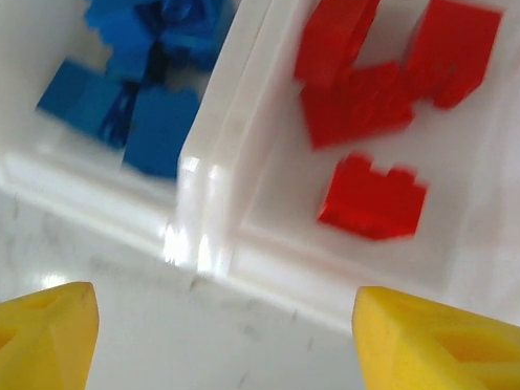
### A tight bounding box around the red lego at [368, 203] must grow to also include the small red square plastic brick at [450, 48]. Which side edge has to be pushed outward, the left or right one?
Right.

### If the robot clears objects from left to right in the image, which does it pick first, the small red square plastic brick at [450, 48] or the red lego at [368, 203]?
The red lego.

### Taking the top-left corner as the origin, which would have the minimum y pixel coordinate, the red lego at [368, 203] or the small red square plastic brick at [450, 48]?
The small red square plastic brick.

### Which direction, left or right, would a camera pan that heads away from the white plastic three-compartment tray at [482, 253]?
Left.

